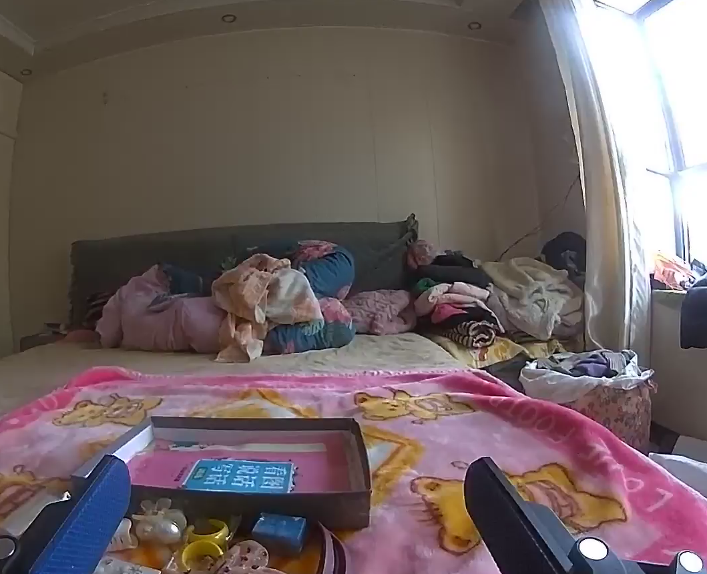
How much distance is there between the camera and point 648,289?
5.245 feet

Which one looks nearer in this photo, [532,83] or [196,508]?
[196,508]

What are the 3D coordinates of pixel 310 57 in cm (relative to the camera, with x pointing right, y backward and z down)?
(-24.3, -258.1, -164.8)

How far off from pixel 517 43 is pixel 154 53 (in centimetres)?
266.8

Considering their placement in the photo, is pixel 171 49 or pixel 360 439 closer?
pixel 360 439

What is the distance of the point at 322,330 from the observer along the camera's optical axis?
1.49 meters

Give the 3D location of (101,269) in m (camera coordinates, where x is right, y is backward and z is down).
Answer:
(-1.546, -2.201, -0.157)

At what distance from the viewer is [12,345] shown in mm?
2311

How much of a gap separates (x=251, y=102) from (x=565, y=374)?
2444mm

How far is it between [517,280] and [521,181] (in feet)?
3.65

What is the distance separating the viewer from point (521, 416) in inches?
23.63

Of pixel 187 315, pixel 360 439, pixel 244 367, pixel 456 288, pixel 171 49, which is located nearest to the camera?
pixel 360 439

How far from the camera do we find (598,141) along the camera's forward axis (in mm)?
1681

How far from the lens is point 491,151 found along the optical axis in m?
2.69

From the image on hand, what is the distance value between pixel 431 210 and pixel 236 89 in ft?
5.12

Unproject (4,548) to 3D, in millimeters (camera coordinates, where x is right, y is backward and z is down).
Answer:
(-70, -47, 51)

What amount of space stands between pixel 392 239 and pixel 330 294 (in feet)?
2.85

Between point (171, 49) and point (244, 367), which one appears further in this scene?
point (171, 49)

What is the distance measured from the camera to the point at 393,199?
2.63 metres

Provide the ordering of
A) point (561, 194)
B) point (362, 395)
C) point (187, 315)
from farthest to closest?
point (561, 194) → point (187, 315) → point (362, 395)

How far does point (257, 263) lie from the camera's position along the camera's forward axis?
1.58 meters

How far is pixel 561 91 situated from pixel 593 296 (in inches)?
49.34

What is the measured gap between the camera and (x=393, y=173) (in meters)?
2.63
